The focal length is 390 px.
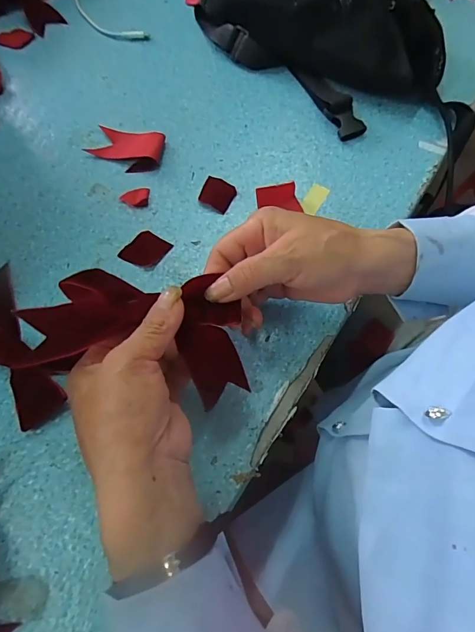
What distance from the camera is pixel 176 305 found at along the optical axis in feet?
0.785

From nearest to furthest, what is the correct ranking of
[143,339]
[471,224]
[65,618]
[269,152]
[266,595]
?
[143,339]
[65,618]
[471,224]
[266,595]
[269,152]

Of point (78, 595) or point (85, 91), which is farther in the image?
point (85, 91)

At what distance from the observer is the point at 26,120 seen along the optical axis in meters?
0.420

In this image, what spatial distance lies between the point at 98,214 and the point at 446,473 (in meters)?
0.340

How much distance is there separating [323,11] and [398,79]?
102mm

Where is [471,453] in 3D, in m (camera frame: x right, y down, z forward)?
(0.099, 0.058, 0.162)

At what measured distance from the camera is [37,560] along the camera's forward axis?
0.257 metres

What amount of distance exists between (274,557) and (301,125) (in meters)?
0.424

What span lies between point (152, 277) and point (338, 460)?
0.211 meters

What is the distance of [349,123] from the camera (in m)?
0.393

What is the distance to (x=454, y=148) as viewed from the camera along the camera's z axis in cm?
40.6

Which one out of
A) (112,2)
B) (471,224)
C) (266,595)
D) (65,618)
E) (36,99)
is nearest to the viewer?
(65,618)

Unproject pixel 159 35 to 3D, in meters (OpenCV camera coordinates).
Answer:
(-0.093, -0.337, 0.473)

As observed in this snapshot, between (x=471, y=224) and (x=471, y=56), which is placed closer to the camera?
(x=471, y=224)

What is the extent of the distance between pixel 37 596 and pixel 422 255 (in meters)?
0.332

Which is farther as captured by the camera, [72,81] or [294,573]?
[72,81]

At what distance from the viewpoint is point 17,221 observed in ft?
1.199

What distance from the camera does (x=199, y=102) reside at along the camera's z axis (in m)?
0.426

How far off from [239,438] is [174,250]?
17.1 cm

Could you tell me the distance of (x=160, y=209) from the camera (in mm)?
369

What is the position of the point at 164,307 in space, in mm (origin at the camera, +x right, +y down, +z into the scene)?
(-44, -5, 237)

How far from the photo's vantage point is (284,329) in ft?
1.042
